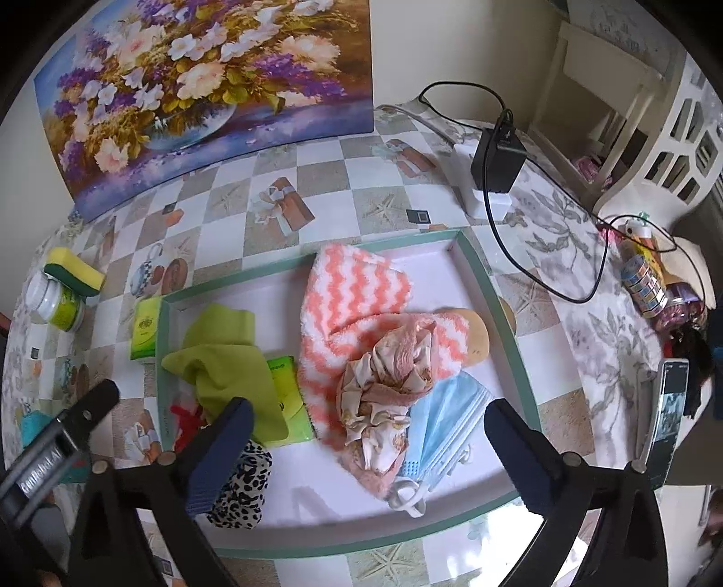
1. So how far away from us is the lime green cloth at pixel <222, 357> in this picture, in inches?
I'd estimate 7.6 in.
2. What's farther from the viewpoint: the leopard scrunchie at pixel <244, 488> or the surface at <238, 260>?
Farther: the surface at <238, 260>
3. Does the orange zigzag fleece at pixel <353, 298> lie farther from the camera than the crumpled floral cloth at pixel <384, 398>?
yes
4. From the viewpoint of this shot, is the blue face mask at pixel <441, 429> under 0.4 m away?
yes
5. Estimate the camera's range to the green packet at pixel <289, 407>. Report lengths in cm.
It's about 18.1 cm away.
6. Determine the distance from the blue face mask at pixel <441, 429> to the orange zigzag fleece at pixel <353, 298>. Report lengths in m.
Roughly 0.112 m in a straight line.
